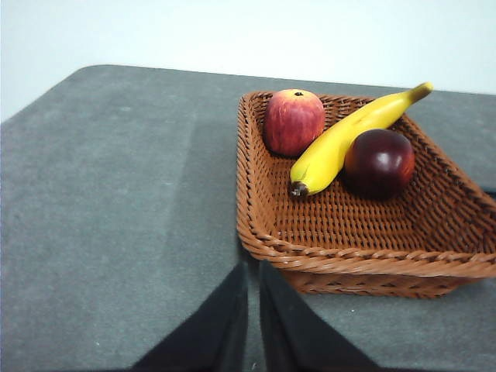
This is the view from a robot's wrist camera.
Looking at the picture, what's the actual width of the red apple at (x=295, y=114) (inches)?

2.6 inches

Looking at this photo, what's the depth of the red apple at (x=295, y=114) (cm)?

37.0 centimetres

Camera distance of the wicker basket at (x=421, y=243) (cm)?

30.2 centimetres

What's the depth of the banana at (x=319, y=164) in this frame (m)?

0.331 metres

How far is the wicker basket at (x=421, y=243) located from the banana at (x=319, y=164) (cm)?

11.0 centimetres

